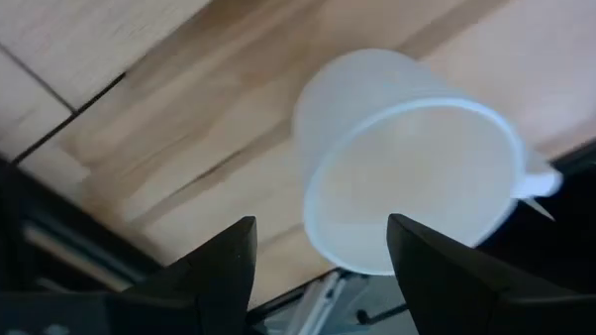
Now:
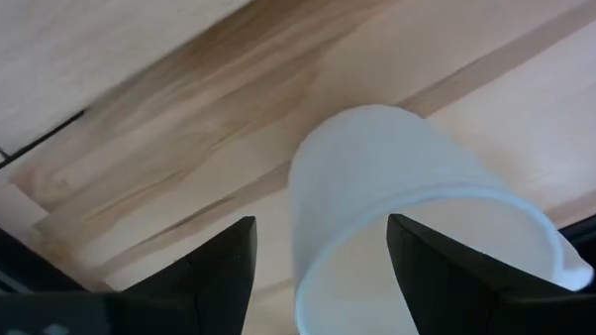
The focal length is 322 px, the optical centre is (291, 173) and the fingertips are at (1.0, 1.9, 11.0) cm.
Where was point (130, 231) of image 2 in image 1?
[161, 184]
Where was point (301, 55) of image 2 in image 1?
[303, 7]
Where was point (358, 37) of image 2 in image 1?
out of view
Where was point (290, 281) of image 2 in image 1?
[300, 225]
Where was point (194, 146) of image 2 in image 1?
[211, 102]
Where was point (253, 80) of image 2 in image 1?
[260, 35]
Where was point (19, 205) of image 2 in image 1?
[66, 166]
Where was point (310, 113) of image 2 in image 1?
[311, 64]
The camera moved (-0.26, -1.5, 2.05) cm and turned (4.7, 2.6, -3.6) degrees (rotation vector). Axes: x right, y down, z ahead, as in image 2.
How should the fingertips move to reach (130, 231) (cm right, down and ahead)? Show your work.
In image 1: (161, 184)
Lens distortion: small
With the camera's turn undone = (161, 184) rotated by (-4.7, -2.6, 3.6) degrees = (142, 202)
Shift in y = 202 - 231 = -29 px
Pixels from centre = 202 - 173 = 29 px
Depth = (focal length * move down - pixels from centre * move ahead) / shift = (322 * (-1.5) - 29 * 2.05) / (-29) = (-483 - 59.45) / (-29) = -542.45 / (-29) = 18.7 cm
Right of the camera = (x - centre x) * depth / focal length = (130 - 291) * 18.7 / 322 = -9.3 cm
Down from the camera = (y - centre y) * depth / focal length = (231 - 173) * 18.7 / 322 = 3.4 cm
Offset = (right, down, depth) - fingertips = (-9.3, 3.4, 18.7) - (1.0, 1.9, 11.0) = (-10.3, 1.5, 7.7) cm
Would closing now pinch that exact spot? no
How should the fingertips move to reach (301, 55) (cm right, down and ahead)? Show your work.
In image 1: (303, 7)
Lens distortion: small
With the camera's turn undone = (303, 7) rotated by (-4.7, -2.6, 3.6) degrees = (297, 40)
Shift in y = 40 - 55 = -15 px
Pixels from centre = 40 - 173 = -133 px
Depth = (focal length * move down - pixels from centre * move ahead) / shift = (322 * (-1.5) - (-133) * 2.05) / (-15) = (-483 - (-272.65)) / (-15) = -210.35 / (-15) = 14.0 cm
Right of the camera = (x - centre x) * depth / focal length = (301 - 291) * 14.0 / 322 = 0.4 cm
Down from the camera = (y - centre y) * depth / focal length = (55 - 173) * 14.0 / 322 = -5.1 cm
Offset = (right, down, depth) - fingertips = (0.4, -5.1, 14.0) - (1.0, 1.9, 11.0) = (-0.6, -7.0, 3.0) cm
Would closing now pinch that exact spot? no
